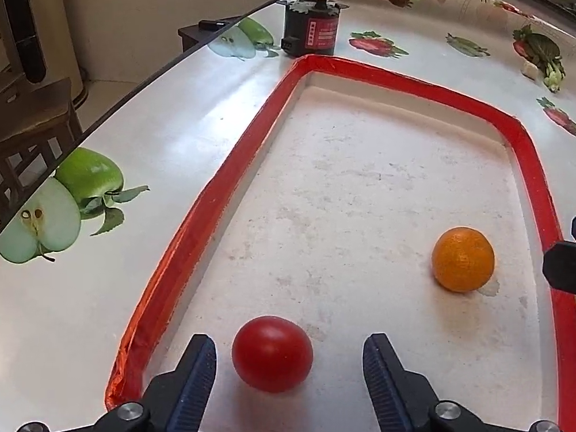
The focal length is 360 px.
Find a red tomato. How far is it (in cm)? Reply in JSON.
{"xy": [272, 352], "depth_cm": 12.4}
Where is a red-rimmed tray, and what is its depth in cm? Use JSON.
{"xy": [224, 269], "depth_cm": 17.6}
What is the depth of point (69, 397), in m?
0.13
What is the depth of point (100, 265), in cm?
17.0
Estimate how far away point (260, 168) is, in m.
0.22
